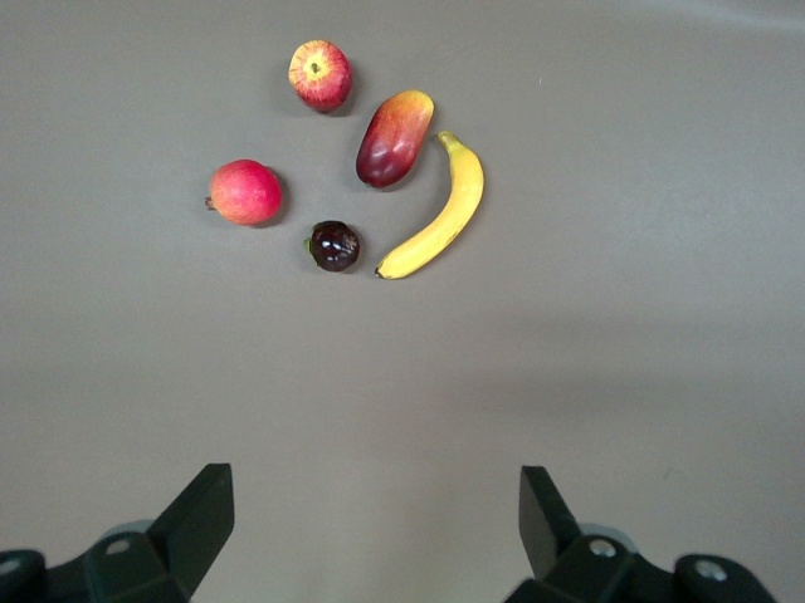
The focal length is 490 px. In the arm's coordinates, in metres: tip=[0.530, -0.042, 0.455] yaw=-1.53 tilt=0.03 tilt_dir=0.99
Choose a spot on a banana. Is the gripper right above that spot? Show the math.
Banana: at (406, 258)
Spot straight below the gripper: (407, 329)
Offset right in the image ≈ 0.002 m
Offset up in the image ≈ 0.090 m
Image right, in the arm's axes = (cos(yaw), sin(yaw)) = (cos(-1.53), sin(-1.53)) = (0.041, -0.999)
Image up, in the arm's axes = (-sin(yaw), cos(yaw)) = (0.999, 0.041)
Move = offset right · image right + offset up · image up = 0.002 · (0.041, -0.999) + 0.090 · (0.999, 0.041) = (0.090, 0.002) m
Target = tip + move = (0.530, -0.042) + (0.090, 0.002) = (0.620, -0.040) m
Length of the move = √(0.090² + 0.002²) = 0.090 m
Lined up (within 0.02 m)? 0.090 ≥ 0.02, so no
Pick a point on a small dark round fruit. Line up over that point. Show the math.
Small dark round fruit: at (333, 245)
Spot straight below the gripper: (407, 329)
Offset right in the image ≈ -0.082 m
Offset up in the image ≈ 0.105 m
Image right, in the arm's axes = (cos(yaw), sin(yaw)) = (cos(-1.53), sin(-1.53)) = (0.041, -0.999)
Image up, in the arm's axes = (-sin(yaw), cos(yaw)) = (0.999, 0.041)
Move = offset right · image right + offset up · image up = -0.082 · (0.041, -0.999) + 0.105 · (0.999, 0.041) = (0.102, 0.086) m
Target = tip + move = (0.530, -0.042) + (0.102, 0.086) = (0.632, 0.044) m
Length of the move = √(0.102² + 0.086²) = 0.133 m
Lined up to begin with (within 0.02 m)? 0.133 ≥ 0.02, so no
